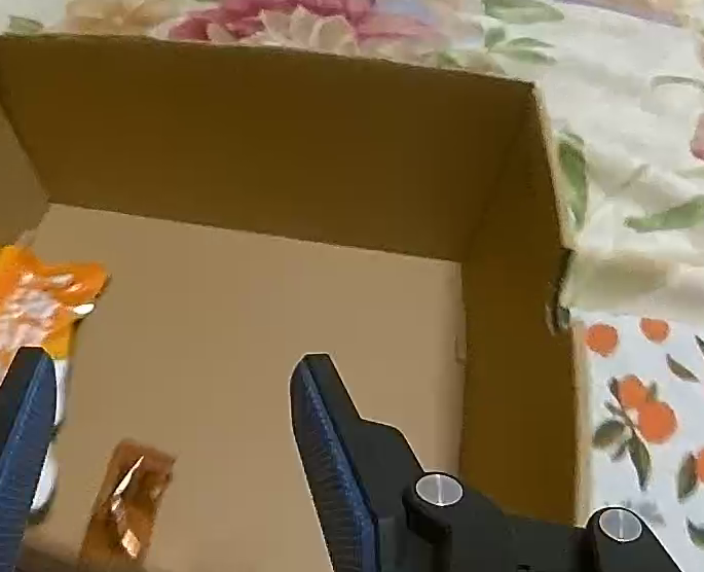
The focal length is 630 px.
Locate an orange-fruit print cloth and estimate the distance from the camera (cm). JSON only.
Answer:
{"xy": [673, 427], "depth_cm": 31.2}

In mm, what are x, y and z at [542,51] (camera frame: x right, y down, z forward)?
(207, -227, 602)

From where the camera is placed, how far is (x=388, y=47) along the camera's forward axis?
596 millimetres

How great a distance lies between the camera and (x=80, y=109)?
1.046 ft

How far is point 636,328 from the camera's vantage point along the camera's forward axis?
1.161ft

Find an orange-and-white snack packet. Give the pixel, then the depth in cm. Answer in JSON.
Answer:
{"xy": [26, 314], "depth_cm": 30.5}

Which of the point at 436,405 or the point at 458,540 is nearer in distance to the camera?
the point at 458,540

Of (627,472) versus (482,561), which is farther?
(627,472)

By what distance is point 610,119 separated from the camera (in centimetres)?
53.2

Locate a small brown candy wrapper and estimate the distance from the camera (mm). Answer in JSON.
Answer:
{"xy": [134, 499], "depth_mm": 260}

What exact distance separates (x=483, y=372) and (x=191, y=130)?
0.640 ft

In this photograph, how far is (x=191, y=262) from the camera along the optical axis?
35.7 centimetres

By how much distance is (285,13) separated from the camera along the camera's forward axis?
62.7cm

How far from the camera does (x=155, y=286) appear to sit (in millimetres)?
344

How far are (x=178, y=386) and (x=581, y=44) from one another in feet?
1.791

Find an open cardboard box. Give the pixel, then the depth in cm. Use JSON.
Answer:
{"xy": [252, 98], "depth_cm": 30.5}

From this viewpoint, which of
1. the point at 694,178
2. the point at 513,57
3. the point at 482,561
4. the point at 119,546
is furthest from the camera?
the point at 513,57

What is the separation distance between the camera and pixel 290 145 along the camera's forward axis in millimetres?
325

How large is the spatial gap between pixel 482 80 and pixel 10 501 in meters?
0.265

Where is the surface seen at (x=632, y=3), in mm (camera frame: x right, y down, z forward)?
(372, -323, 681)

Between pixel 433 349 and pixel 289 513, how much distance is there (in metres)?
0.116
